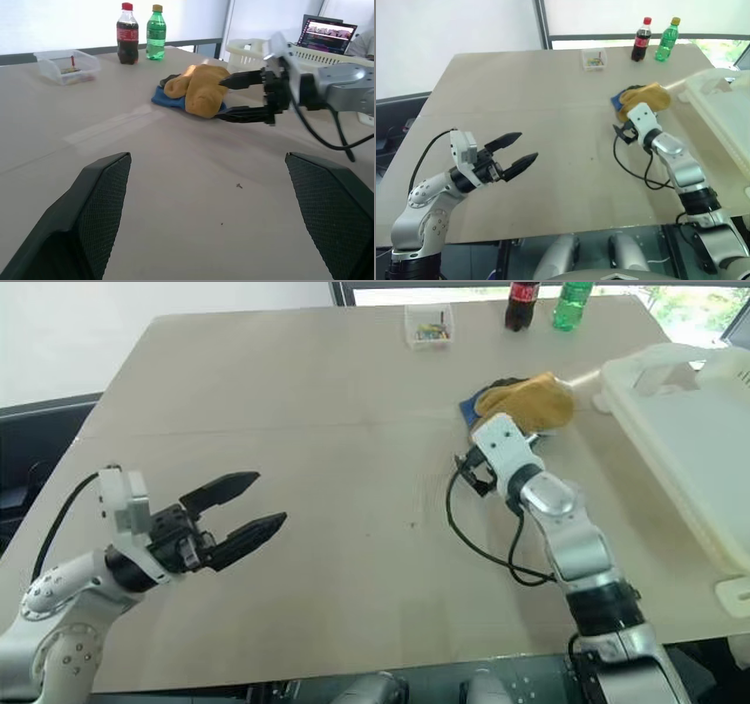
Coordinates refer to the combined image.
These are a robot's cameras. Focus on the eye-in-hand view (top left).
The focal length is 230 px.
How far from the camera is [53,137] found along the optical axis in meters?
0.328

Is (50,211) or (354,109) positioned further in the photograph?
(354,109)

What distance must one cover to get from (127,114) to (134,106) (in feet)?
0.133

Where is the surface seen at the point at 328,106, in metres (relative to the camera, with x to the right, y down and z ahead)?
(0.196, -0.049, 0.315)

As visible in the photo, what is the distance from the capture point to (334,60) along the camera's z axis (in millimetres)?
619

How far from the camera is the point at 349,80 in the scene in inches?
11.53

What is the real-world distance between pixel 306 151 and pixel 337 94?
0.099 m

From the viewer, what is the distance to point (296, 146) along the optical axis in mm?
372

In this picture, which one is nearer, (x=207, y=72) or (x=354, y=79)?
(x=354, y=79)

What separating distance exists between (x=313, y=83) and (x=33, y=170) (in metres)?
0.372

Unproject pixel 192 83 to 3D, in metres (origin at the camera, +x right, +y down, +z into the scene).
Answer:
(0.012, -0.113, 0.446)

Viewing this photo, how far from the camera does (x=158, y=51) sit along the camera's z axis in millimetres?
739

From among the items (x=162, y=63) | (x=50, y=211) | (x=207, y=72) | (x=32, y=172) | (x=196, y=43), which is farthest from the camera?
(x=196, y=43)

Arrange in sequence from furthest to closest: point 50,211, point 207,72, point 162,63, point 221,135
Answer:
1. point 162,63
2. point 207,72
3. point 221,135
4. point 50,211

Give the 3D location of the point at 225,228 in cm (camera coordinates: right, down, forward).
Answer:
(3.7, 8.5, 22.4)

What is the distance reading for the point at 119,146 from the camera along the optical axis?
32.6 cm

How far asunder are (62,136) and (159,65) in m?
0.463

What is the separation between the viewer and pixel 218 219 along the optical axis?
232 mm

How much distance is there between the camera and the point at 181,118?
16.48 inches

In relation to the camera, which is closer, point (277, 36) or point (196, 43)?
point (277, 36)

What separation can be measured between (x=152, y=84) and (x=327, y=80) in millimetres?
380

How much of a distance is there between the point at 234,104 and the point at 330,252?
0.454 m

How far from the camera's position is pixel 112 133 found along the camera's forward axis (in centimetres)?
35.4
